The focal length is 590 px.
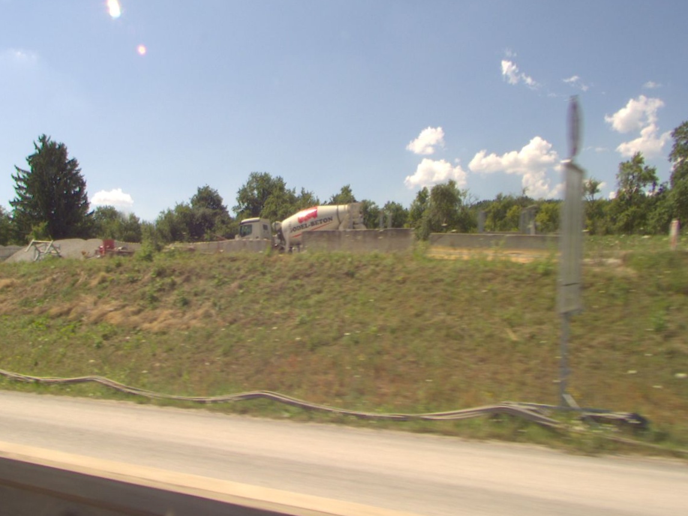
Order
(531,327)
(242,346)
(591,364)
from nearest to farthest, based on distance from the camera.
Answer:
(591,364) < (531,327) < (242,346)

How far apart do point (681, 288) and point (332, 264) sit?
854 centimetres

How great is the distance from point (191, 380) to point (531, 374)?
706 centimetres

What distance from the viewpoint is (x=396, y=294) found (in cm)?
1586

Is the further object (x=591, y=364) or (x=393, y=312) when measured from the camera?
(x=393, y=312)

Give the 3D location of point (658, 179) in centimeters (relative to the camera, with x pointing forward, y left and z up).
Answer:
(7459, -3557, 842)

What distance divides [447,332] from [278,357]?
3.84 m

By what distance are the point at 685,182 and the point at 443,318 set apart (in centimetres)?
6424

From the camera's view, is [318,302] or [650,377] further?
[318,302]

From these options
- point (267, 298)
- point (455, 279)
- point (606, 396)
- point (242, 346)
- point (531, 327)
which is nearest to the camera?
point (606, 396)

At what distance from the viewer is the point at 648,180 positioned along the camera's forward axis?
239ft

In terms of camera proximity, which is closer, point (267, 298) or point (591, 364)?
point (591, 364)

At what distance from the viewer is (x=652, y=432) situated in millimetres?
8299

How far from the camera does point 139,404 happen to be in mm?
9525

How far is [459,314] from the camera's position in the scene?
47.0 ft

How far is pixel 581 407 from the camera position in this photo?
10106mm

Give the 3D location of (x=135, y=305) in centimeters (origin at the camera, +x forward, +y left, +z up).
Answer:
(1810, 668, -144)

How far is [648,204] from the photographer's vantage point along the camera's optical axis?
73.0 meters

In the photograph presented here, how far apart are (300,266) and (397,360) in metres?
6.24

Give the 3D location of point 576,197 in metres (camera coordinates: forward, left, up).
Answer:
(9.08, -3.27, 0.81)

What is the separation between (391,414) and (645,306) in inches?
292

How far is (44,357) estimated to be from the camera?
15295 millimetres

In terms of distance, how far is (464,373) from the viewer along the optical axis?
11703 millimetres
